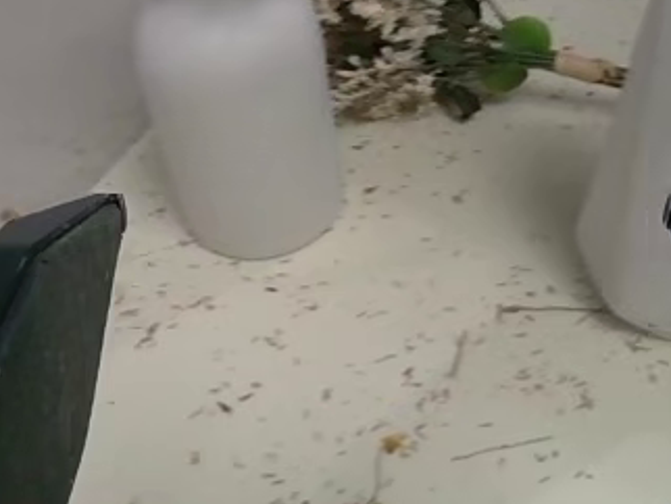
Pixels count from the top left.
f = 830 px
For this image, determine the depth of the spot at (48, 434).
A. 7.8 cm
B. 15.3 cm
A.
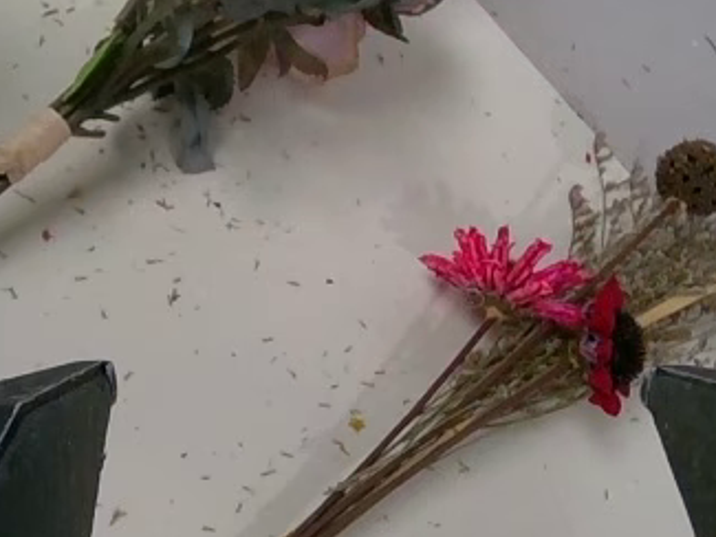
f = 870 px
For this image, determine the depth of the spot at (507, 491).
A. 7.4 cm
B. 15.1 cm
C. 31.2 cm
C.
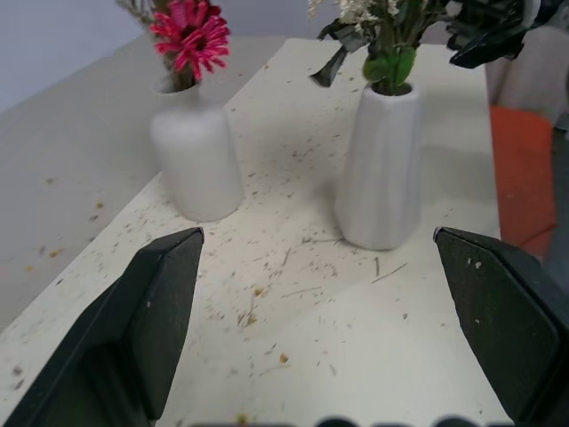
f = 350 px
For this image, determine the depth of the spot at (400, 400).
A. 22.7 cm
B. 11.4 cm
A.
